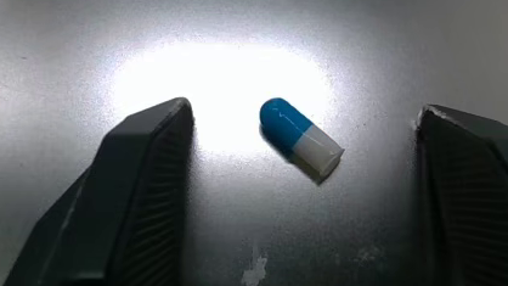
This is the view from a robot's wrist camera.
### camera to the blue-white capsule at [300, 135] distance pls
~101 millimeters.

